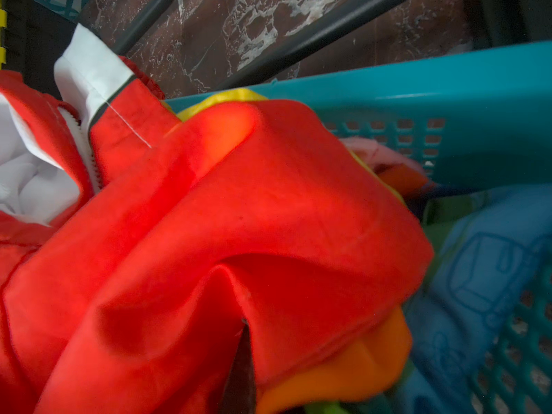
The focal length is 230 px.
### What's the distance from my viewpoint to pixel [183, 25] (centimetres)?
Its depth is about 30.9cm.

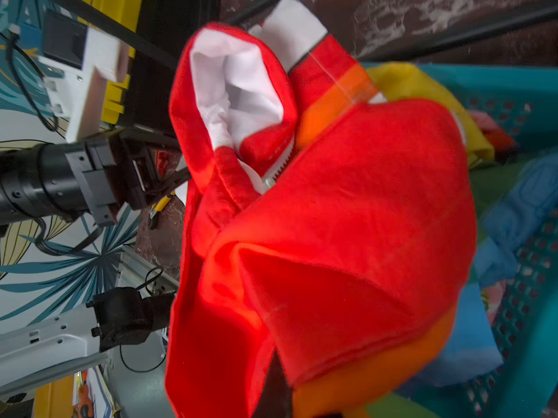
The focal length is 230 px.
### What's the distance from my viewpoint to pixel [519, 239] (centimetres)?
Its depth is about 14.8cm.

